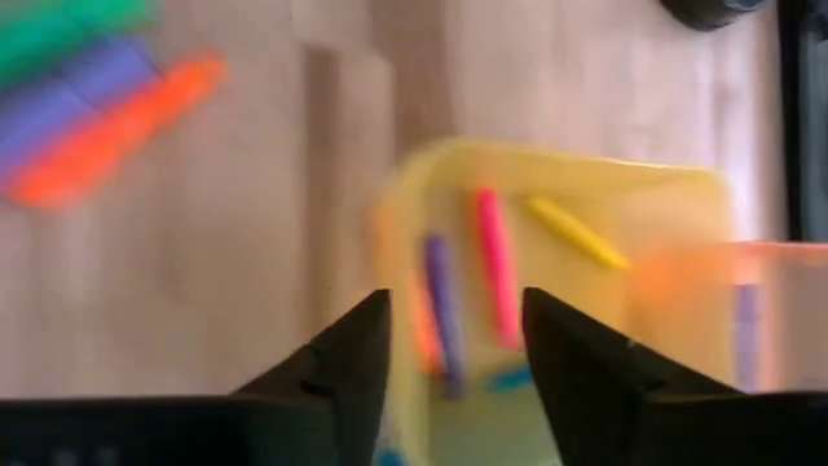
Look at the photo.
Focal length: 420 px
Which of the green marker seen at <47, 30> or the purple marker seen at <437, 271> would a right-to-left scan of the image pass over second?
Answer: The green marker.
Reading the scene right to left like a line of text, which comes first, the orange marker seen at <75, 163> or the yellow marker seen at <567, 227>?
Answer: The yellow marker.
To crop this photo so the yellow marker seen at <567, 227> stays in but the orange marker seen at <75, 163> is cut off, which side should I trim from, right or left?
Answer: Left.
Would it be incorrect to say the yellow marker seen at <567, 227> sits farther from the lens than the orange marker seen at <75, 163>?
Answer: No.
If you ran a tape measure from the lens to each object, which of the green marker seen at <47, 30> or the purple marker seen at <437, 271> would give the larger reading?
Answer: The purple marker.
